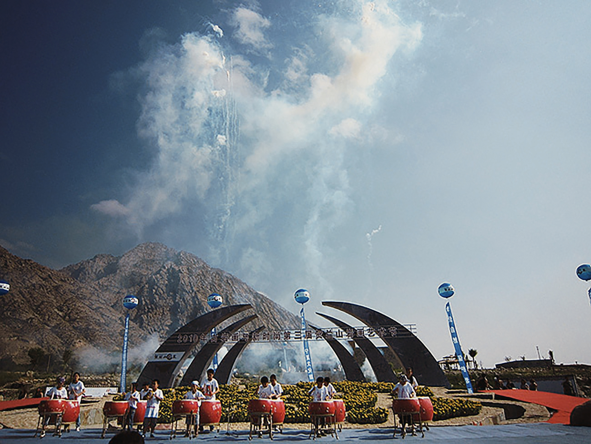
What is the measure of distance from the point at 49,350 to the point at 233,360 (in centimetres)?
5169

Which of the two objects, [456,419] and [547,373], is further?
[547,373]

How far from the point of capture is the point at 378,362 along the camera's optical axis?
845 inches

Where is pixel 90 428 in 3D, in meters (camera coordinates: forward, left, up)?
(11.68, 6.02, -6.05)

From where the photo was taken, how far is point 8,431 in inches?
421

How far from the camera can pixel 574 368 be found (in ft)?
121

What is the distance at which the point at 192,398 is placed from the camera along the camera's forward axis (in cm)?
933

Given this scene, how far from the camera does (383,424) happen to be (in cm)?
1146

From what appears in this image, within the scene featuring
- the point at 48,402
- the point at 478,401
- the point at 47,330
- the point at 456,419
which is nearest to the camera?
the point at 48,402

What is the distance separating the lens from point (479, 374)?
34042 millimetres

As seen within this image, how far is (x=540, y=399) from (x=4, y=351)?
63.6 metres

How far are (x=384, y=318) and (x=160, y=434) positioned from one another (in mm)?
12355

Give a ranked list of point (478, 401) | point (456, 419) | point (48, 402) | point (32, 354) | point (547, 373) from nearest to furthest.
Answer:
point (48, 402) → point (456, 419) → point (478, 401) → point (547, 373) → point (32, 354)

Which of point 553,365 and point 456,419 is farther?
point 553,365

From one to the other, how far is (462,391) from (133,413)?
44.2 ft

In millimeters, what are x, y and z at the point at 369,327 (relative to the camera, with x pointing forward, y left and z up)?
(19555, -3632, -5168)

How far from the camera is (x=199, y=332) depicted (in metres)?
19.3

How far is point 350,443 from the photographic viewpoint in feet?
24.7

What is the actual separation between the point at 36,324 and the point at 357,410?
67190mm

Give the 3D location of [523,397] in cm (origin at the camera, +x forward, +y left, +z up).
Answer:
(1365, -783, -602)

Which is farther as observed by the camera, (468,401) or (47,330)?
(47,330)

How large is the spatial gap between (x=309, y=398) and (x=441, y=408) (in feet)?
14.8

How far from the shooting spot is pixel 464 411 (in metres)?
11.8
